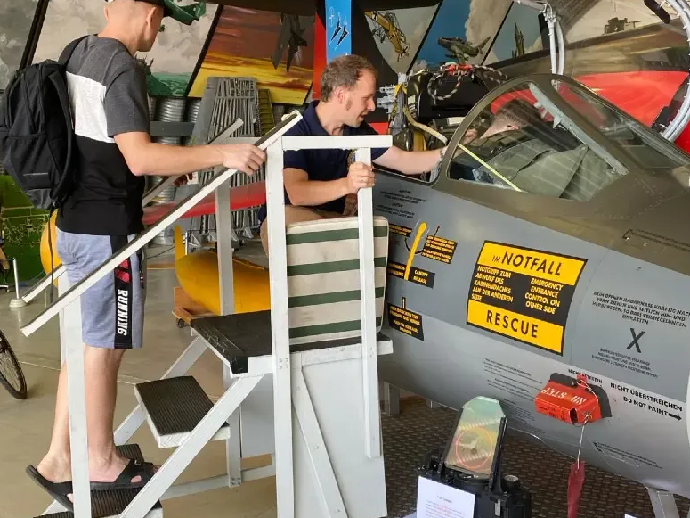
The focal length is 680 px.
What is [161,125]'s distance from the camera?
10966mm

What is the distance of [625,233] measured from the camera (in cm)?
207

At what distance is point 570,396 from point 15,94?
2.02 meters

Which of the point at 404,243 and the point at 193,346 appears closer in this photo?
the point at 404,243

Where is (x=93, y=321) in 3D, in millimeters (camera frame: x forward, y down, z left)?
(2435, 222, 895)

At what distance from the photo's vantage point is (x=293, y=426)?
2.49m

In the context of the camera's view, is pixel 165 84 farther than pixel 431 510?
Yes

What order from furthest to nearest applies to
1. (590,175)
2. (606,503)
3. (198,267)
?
(198,267) → (606,503) → (590,175)

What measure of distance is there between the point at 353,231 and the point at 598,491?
69.0 inches

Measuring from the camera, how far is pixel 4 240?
809 cm

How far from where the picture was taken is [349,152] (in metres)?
3.30

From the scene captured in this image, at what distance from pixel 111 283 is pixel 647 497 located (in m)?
2.47

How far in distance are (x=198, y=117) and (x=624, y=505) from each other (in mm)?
9490

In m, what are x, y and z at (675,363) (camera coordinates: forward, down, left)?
(1.81, 0.28, -0.88)

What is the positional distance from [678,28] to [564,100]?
2.65 m

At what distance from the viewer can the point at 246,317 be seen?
2996 mm

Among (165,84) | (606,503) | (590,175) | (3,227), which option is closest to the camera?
(590,175)

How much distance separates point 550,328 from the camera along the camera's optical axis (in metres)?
2.11

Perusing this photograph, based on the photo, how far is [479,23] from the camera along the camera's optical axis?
1382 centimetres

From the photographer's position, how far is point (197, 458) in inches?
142

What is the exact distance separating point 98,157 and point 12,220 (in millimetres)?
6805

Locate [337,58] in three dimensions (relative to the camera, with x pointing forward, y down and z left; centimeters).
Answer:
(292, -86, 3)
